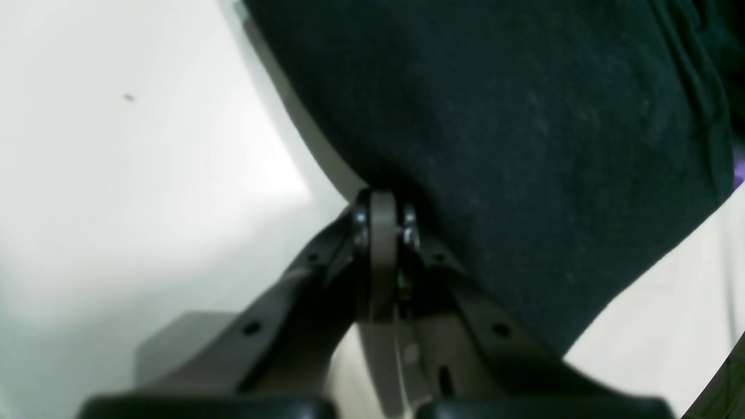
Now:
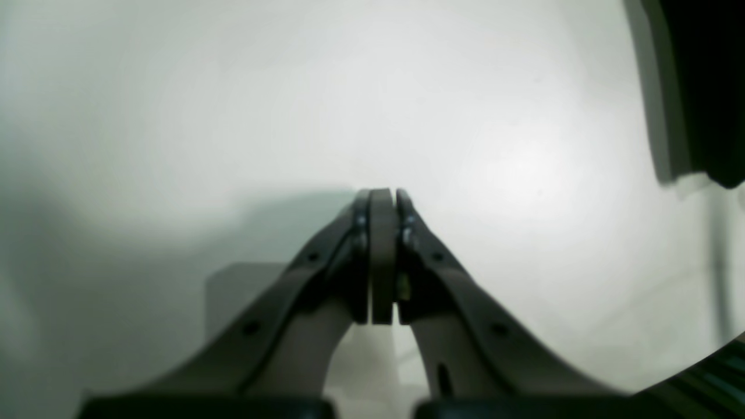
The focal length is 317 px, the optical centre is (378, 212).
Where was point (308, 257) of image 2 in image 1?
on the gripper
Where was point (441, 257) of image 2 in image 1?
on the gripper
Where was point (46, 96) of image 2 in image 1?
out of view
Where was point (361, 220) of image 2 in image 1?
on the gripper
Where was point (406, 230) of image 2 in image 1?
on the gripper
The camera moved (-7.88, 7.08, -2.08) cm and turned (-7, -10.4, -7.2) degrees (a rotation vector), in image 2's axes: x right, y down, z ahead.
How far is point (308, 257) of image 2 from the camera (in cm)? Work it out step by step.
Same point in image 1: it moves with the camera, so can't triangulate
Estimated depth ≈ 8.6 cm
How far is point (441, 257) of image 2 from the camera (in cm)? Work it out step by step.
Same point in image 1: it moves with the camera, so can't triangulate
Estimated depth ≈ 8.7 cm
